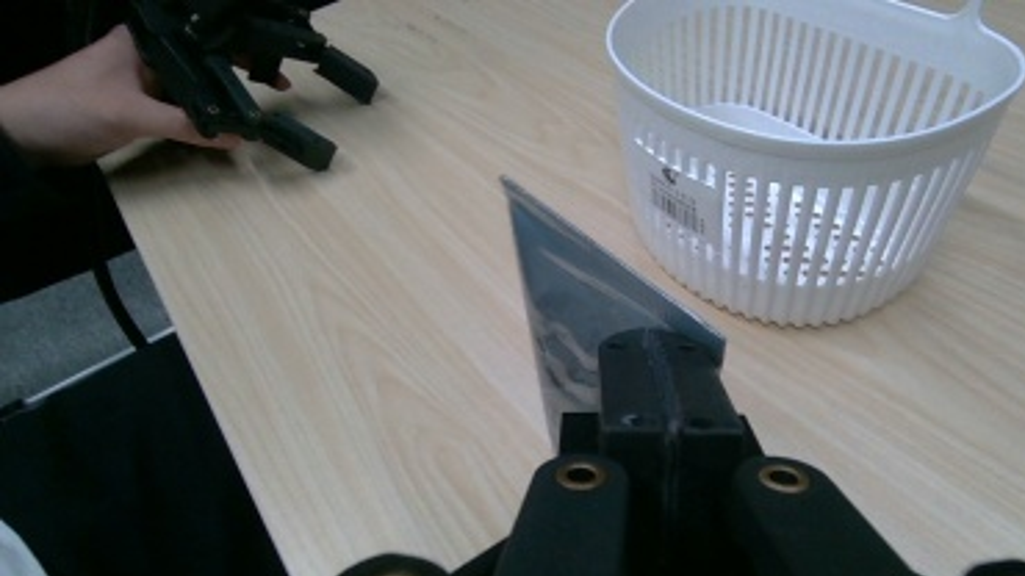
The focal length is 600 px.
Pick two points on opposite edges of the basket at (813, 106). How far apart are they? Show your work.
True span: about 13.2 cm
Opposite edges: (627, 162), (979, 162)
Span in pixels = 979 - 627 = 352 px
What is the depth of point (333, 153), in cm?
38.4
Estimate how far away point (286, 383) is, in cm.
28.4
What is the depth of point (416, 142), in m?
0.406
